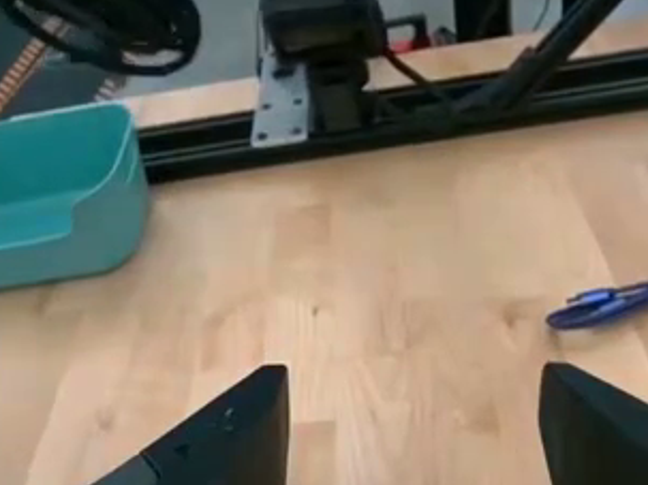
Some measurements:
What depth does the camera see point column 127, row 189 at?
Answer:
21.2 in
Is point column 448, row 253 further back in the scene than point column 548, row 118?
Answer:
no
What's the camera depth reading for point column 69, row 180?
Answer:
24.9 in
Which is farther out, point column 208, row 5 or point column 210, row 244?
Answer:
point column 208, row 5
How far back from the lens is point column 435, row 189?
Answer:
21.7 in
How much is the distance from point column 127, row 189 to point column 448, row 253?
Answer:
9.8 in
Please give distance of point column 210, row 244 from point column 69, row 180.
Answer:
6.7 in
